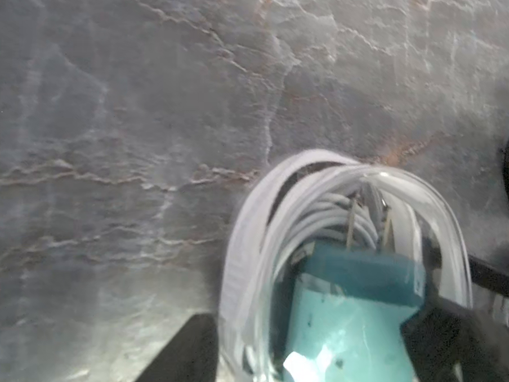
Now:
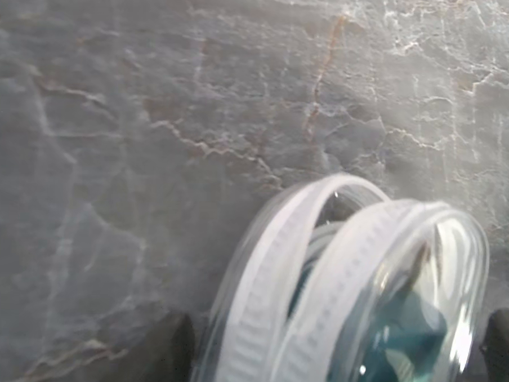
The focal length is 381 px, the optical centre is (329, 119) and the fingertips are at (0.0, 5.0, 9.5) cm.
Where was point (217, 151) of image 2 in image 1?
[173, 19]
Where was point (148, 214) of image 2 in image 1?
[109, 63]
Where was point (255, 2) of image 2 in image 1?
out of view
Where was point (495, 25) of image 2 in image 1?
out of view
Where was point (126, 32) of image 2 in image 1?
out of view
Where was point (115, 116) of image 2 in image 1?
out of view
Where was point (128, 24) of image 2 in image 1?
out of view
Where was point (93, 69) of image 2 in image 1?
out of view
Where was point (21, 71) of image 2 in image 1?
out of view
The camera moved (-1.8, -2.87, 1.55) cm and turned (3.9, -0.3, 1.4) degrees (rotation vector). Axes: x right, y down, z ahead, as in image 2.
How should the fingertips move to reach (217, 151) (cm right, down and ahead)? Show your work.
Match in image 1: (173, 19)
Lens distortion: small, but non-square pixels can throw off triangulation
Depth by eye ≈ 10.7 cm
Right of the camera = (x - centre x) * depth / focal length = (217 - 329) * 10.7 / 381 = -3.1 cm
Down from the camera = (y - centre y) * depth / focal length = (151 - 119) * 10.7 / 381 = 0.9 cm
From the fingertips = (right, down, depth) - fingertips = (-3.1, 0.9, 10.7) - (0.0, 5.0, 9.5) = (-3.1, -4.1, 1.2) cm
Between the fingers? no
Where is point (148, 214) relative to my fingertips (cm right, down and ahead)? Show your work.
Match in image 1: (109, 63)
Lens distortion: small, but non-square pixels can throw off triangulation
Depth by eye ≈ 9.6 cm
Right of the camera ≈ -4.6 cm
Down from the camera ≈ 2.2 cm
From the fingertips = (right, down, depth) - fingertips = (-4.6, 2.2, 9.6) - (0.0, 5.0, 9.5) = (-4.6, -2.8, 0.1) cm
Between the fingers? no
